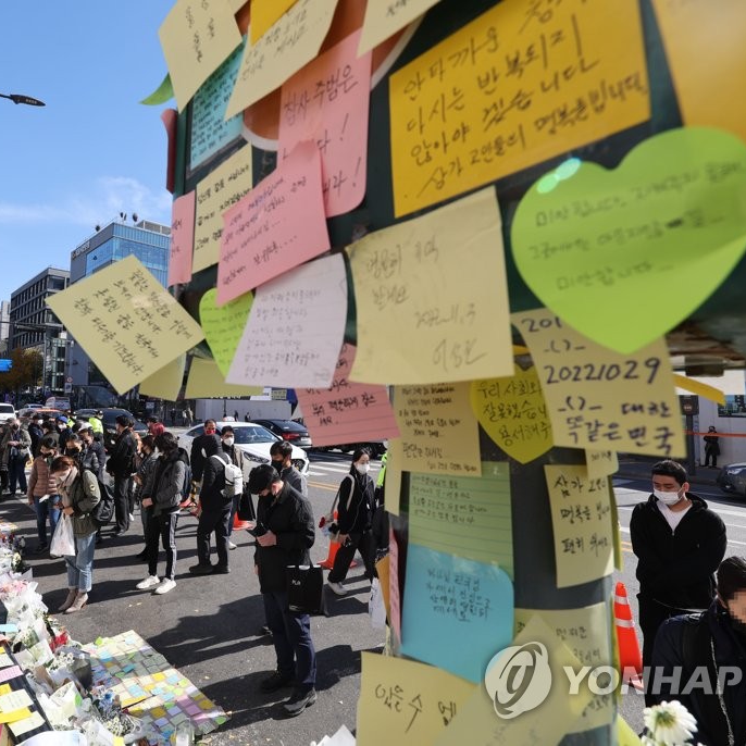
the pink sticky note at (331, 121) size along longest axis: 7.2 centimeters
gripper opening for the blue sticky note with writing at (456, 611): 7.3 centimeters
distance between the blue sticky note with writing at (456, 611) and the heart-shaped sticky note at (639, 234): 21.6 centimeters
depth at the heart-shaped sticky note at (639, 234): 17.2 centimeters
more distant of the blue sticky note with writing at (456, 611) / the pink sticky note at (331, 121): the blue sticky note with writing
